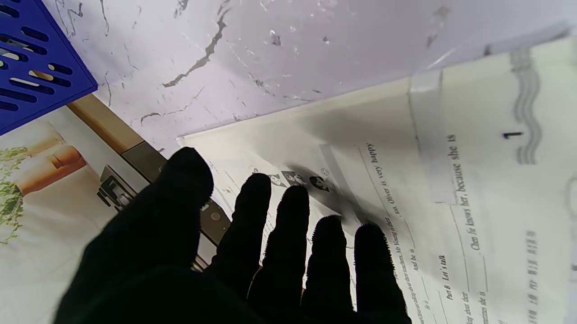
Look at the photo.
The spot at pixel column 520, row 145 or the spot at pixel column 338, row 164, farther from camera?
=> spot at pixel column 338, row 164
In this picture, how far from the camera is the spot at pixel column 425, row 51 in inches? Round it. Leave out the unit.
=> 3
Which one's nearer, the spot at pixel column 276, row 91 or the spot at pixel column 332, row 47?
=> spot at pixel column 332, row 47
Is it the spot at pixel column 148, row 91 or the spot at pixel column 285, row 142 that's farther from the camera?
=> spot at pixel column 148, row 91
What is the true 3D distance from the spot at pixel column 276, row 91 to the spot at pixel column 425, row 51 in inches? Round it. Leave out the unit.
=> 3
